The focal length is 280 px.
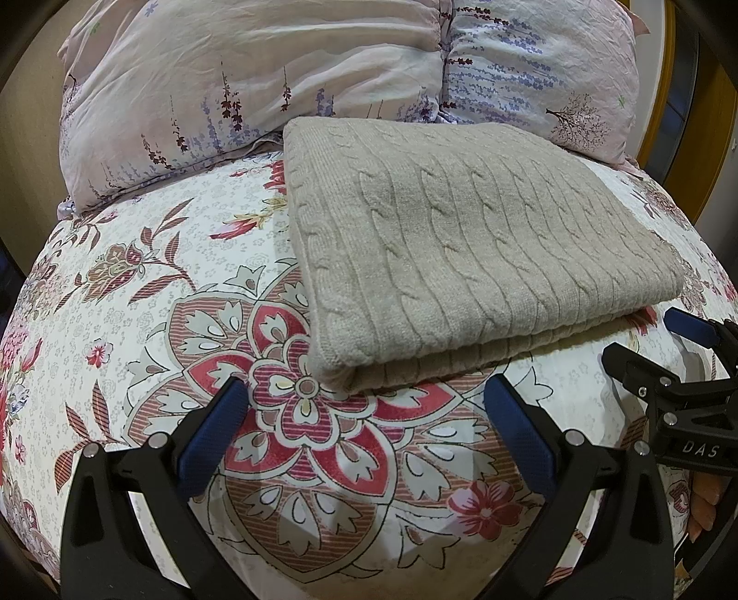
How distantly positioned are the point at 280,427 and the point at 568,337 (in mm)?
149

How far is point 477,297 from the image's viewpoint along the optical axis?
97 mm

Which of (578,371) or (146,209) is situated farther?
(146,209)

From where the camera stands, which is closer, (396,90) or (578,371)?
(578,371)

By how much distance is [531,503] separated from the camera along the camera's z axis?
0.077 m

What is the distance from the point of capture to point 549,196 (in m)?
0.130

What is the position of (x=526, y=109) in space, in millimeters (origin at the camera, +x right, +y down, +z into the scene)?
(212, -255, 267)

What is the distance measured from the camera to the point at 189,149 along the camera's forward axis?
0.225m

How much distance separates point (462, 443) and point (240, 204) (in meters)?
0.220

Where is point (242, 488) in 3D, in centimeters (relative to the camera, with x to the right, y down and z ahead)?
(-4.9, 7.3, 8.5)

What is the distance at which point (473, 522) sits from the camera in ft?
0.249

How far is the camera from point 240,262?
0.524 ft

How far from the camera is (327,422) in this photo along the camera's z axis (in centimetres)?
10.3

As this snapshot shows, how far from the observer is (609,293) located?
3.87 inches

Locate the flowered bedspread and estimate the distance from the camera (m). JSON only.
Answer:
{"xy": [152, 323], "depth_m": 0.132}

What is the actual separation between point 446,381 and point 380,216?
7.3cm

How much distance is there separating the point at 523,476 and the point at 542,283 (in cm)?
7.5

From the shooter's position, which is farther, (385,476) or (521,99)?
(521,99)

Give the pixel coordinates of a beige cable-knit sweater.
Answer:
[466, 240]
